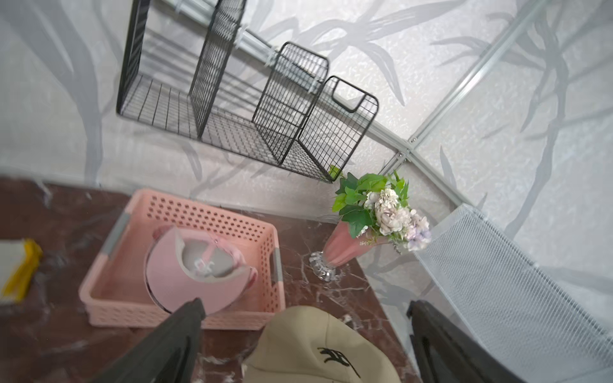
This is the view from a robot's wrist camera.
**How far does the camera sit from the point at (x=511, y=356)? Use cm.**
50 centimeters

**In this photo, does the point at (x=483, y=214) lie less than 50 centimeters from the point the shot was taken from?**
Nope

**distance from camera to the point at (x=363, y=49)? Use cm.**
51 centimeters

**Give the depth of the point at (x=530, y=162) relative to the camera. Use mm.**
547 millimeters

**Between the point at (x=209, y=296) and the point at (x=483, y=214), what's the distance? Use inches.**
28 inches

